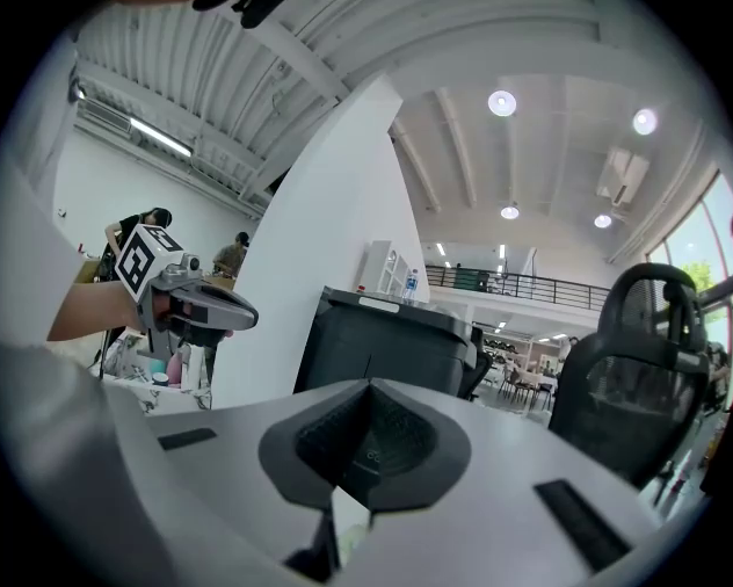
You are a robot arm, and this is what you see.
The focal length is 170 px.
the point at (499,201) z distance from camera: 4.26 meters.
true distance the point at (442,211) to the point at (473,287): 2.80 meters.
dist the point at (498,256) to the point at (499,201): 1.75 meters.
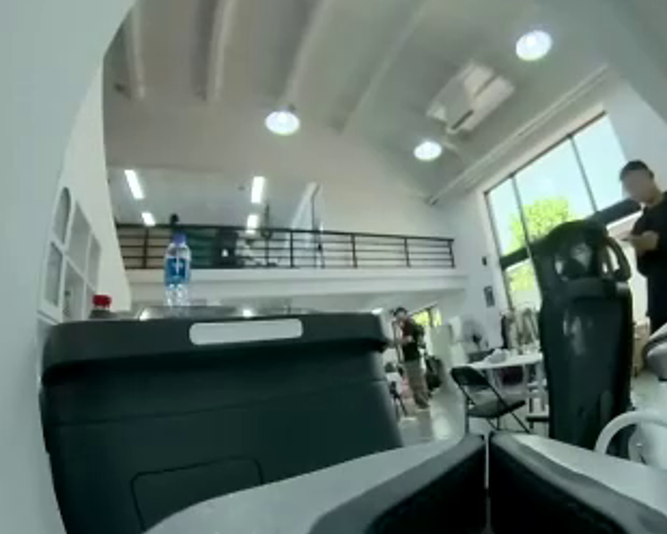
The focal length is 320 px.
the point at (504,166) z distance from camera: 5.54 meters.
true distance the point at (558,188) to the point at (616,24): 4.16 meters.
dist the point at (338,72) to the point at (199,110): 2.45 meters.
